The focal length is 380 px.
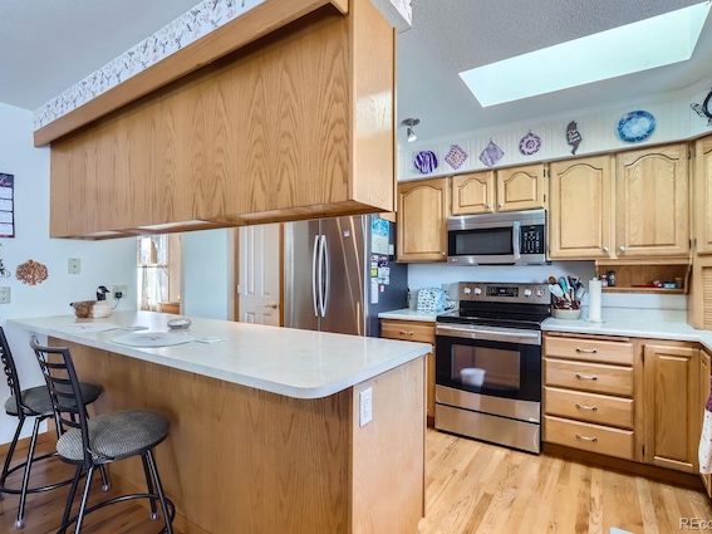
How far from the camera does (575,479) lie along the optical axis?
2290 mm

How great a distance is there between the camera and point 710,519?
6.23 feet

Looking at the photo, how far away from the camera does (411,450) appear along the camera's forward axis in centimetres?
160

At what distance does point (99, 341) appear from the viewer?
5.76 ft

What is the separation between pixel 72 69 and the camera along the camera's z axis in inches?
83.8

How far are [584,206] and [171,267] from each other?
17.9 ft

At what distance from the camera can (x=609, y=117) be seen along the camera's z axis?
2.59m

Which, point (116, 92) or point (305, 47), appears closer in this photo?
point (305, 47)

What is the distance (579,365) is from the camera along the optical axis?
2.46 m

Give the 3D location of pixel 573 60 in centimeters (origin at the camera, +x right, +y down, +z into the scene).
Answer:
(133, -126, 233)

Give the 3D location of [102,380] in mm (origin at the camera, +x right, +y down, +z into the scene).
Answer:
(-1473, 657, 2228)

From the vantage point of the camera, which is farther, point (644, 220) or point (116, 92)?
point (644, 220)

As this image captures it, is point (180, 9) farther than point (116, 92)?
No

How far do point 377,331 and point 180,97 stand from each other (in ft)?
7.24

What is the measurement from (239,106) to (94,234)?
5.25 ft

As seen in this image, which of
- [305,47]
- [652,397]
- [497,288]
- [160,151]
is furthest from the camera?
[497,288]

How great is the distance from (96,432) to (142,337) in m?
0.44

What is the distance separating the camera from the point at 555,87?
7.80 ft

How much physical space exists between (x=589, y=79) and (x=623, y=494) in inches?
94.3

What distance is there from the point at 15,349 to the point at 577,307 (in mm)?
3978

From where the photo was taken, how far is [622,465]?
2.38m

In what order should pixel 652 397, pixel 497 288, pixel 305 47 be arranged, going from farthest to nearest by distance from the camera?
pixel 497 288, pixel 652 397, pixel 305 47

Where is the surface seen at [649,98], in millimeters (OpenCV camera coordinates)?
(1885, -1079, 2442)
